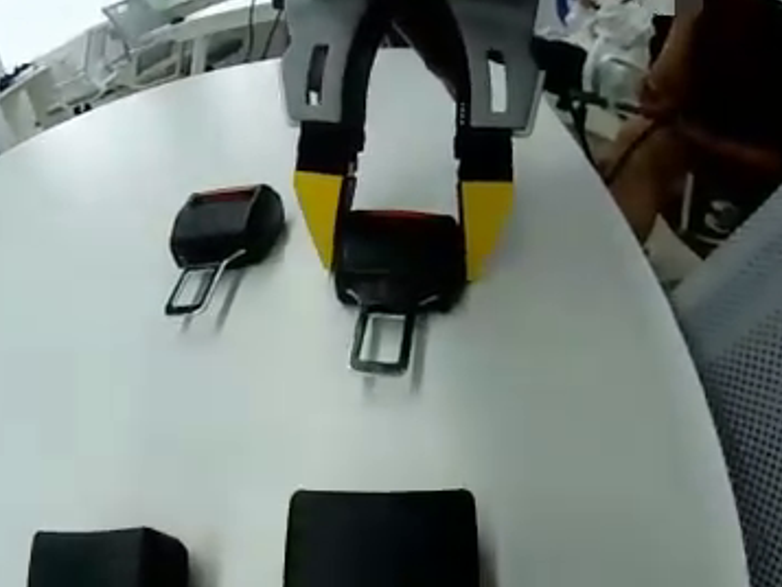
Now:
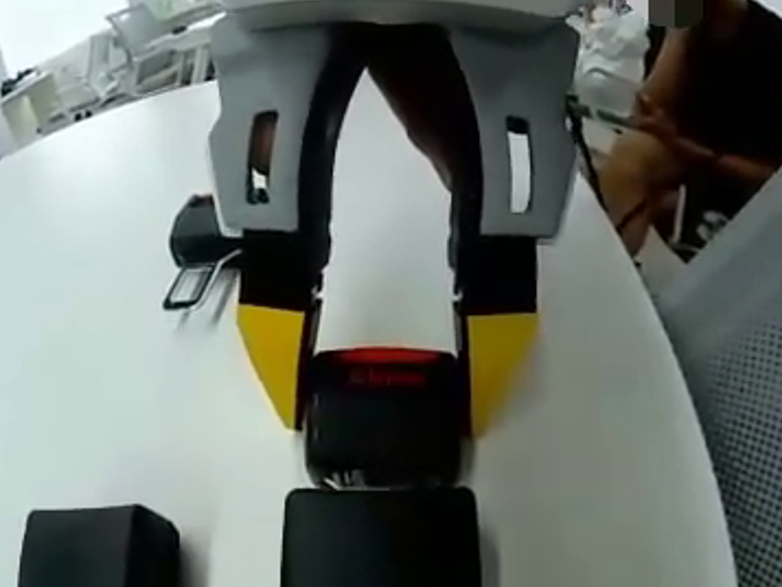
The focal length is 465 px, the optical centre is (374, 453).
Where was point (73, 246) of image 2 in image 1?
[72, 246]
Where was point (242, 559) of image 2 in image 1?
[252, 575]
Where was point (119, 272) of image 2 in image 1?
[119, 274]
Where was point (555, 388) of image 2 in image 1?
[567, 395]
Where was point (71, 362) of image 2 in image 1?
[72, 369]
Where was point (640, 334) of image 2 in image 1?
[653, 337]
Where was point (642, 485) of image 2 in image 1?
[654, 495]
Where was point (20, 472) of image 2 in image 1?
[25, 483]
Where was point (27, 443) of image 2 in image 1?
[30, 454]
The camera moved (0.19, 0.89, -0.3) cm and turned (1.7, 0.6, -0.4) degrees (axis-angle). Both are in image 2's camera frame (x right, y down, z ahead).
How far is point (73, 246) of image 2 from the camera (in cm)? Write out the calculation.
Match in image 1: (72, 246)
Lens distortion: too large to triangulate
Depth ≈ 24.2 cm
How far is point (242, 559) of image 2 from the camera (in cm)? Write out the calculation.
Match in image 1: (252, 575)
Lens distortion: small
With the camera's turn undone = (252, 575) rotated by (-1.7, -0.6, 0.4) degrees = (245, 589)
Shift in y = 589 − 559 = 30 px
Pixels from centre = 589 − 453 = 136 px
Depth = (focal length × move down − pixels from centre × move ahead) / shift = (465 × 0.89 − 136 × (-0.3)) / 30 = (413.85 − (-40.8)) / 30 = 454.65 / 30 = 15.2 cm
